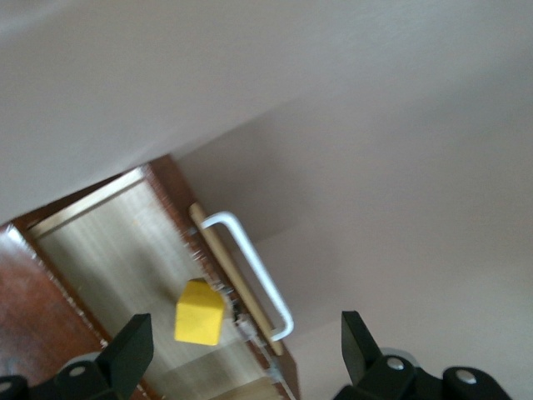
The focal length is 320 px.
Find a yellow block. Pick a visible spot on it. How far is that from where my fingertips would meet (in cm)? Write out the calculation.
Where the fingertips would meet: at (247, 318), depth: about 16.4 cm
Yellow block: at (201, 304), depth: about 34.2 cm
Ahead = object depth - fingertip depth = 34.2 - 16.4 = 17.8 cm
Right of the fingertips: about -6.1 cm
Down from the fingertips: about 5.0 cm
Total distance = sqrt(ahead^2 + right^2 + down^2) = sqrt(17.8^2 + (-6.1)^2 + 5.0^2) = 19.5 cm
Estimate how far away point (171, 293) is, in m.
0.39
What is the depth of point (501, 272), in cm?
49.8
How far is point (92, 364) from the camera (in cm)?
10.8
